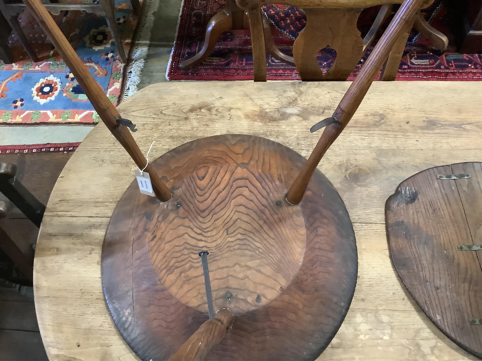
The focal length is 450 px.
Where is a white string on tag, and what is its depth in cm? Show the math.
Location: (146, 159)
Opposite edges: (141, 174), (154, 140)
Size in pixels = √((154 - 141)² + (174 - 140)²) = 36 px
True size ≈ 7.5 cm
Distance = focal length × true size / size in pixels = 450 × 7.5 / 36 = 93.8 cm
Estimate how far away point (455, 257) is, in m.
0.981
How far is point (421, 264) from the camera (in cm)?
98.0
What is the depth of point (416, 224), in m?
1.023
